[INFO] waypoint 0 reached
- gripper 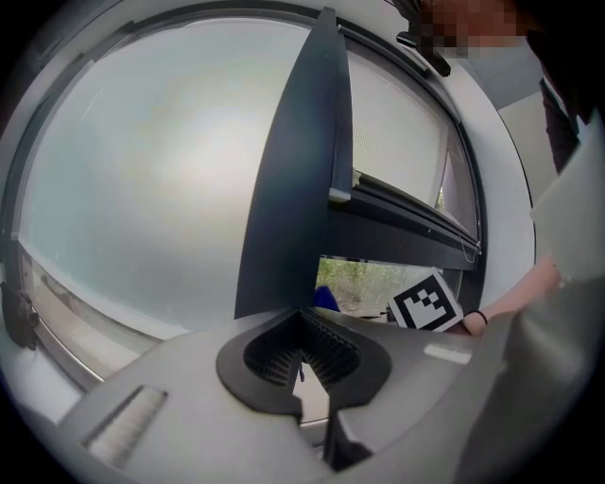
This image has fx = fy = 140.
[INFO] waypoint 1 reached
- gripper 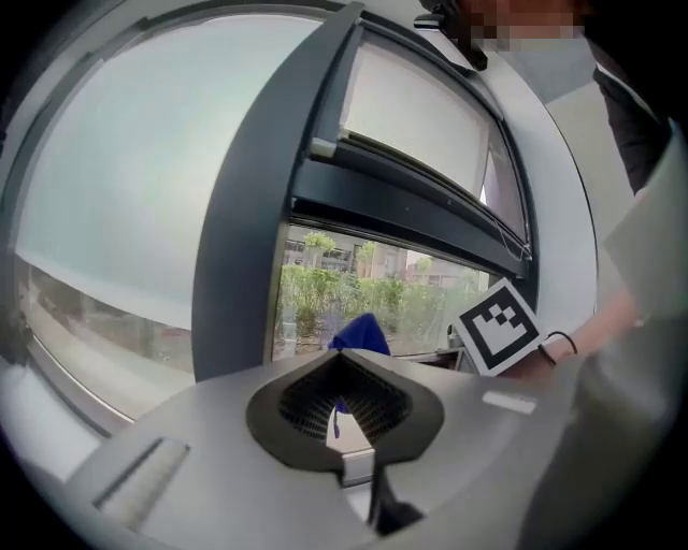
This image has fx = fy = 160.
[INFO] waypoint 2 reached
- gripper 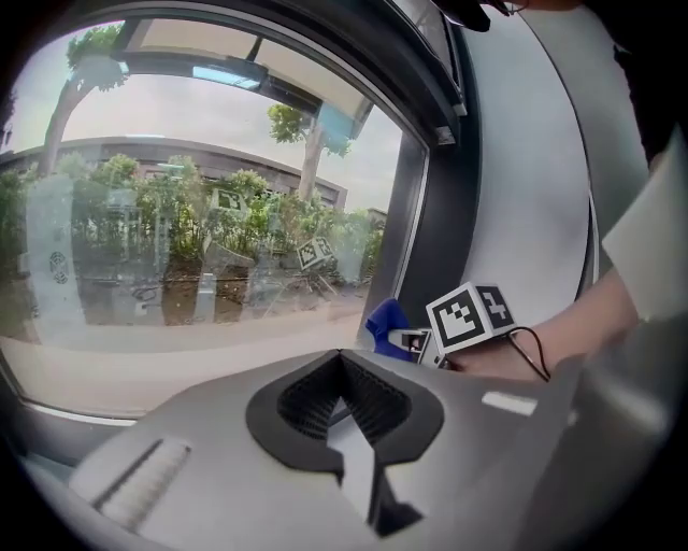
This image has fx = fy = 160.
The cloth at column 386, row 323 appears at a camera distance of 277 mm.
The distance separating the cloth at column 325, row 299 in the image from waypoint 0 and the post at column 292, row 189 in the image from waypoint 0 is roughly 170 mm.
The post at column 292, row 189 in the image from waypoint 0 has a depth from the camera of 138 mm.
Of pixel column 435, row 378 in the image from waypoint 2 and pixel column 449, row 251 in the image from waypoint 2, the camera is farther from pixel column 449, row 251 in the image from waypoint 2.
